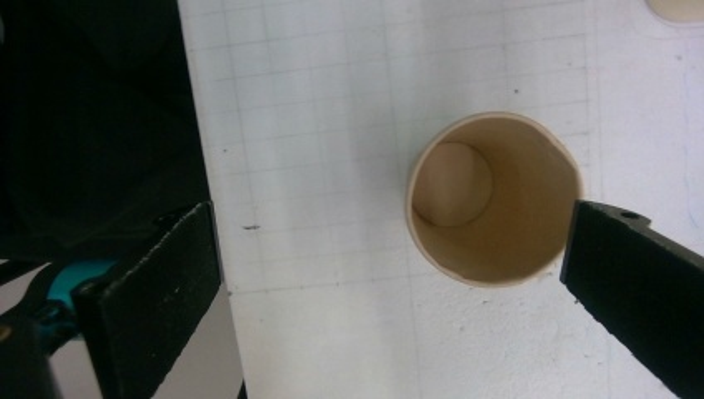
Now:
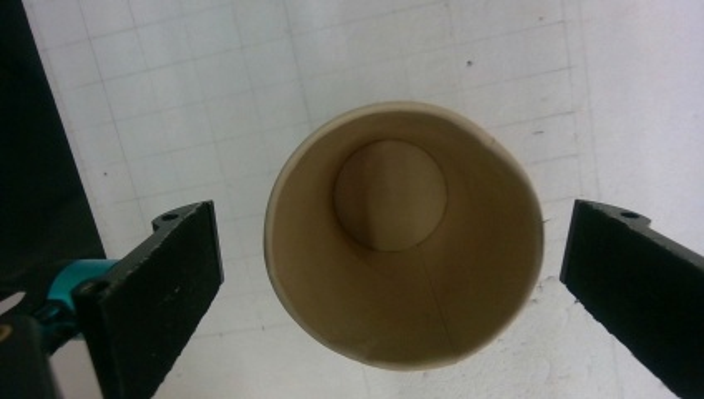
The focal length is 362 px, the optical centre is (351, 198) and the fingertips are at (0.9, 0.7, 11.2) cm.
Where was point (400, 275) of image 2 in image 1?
[461, 240]
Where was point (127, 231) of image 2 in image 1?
[236, 198]
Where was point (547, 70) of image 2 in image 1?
[571, 101]
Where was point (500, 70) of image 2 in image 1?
[538, 98]
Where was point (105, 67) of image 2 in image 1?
[238, 68]
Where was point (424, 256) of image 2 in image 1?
[473, 231]
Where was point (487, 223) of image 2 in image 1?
[533, 203]
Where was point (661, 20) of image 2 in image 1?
[652, 73]
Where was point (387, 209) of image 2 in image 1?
[446, 194]
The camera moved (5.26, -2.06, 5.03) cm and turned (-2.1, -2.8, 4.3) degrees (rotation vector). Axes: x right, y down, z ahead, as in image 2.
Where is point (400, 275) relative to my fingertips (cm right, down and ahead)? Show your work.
In image 1: (461, 240)
Lens distortion: small
Corrected for the turn = (461, 240) rotated by (2.1, 2.8, -4.3) degrees = (483, 218)
Parallax in x = 483 - 400 = 83 px
Pixels from centre = 483 - 351 = 132 px
Depth = (focal length * move right - pixels from centre * move ahead) / parallax = (362 * 5.26 - 132 * 5.03) / 83 = (1904.12 - 663.96) / 83 = 1240.16 / 83 = 14.9 cm
Right of the camera = (x - centre x) * depth / focal length = (400 - 351) * 14.9 / 362 = 2.0 cm
Down from the camera = (y - centre y) * depth / focal length = (275 - 198) * 14.9 / 362 = 3.2 cm
From the fingertips = (right, down, depth) - fingertips = (2.0, 3.2, 14.9) - (0.9, 0.7, 11.2) = (1.1, 2.5, 3.7) cm
Between the fingers? no
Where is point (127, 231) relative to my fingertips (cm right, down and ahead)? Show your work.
In image 1: (236, 198)
Lens distortion: small
Corrected for the turn = (236, 198) rotated by (2.1, 2.8, -4.3) degrees = (255, 193)
Parallax in x = 255 - 127 = 128 px
Pixels from centre = 255 - 351 = -96 px
Depth = (focal length * move right - pixels from centre * move ahead) / parallax = (362 * 5.26 - (-96) * 5.03) / 128 = (1904.12 - (-482.88)) / 128 = 2387 / 128 = 18.6 cm
Right of the camera = (x - centre x) * depth / focal length = (127 - 351) * 18.6 / 362 = -11.5 cm
Down from the camera = (y - centre y) * depth / focal length = (231 - 198) * 18.6 / 362 = 1.7 cm
From the fingertips = (right, down, depth) - fingertips = (-11.5, 1.7, 18.6) - (0.9, 0.7, 11.2) = (-12.4, 1.0, 7.4) cm
Between the fingers? no
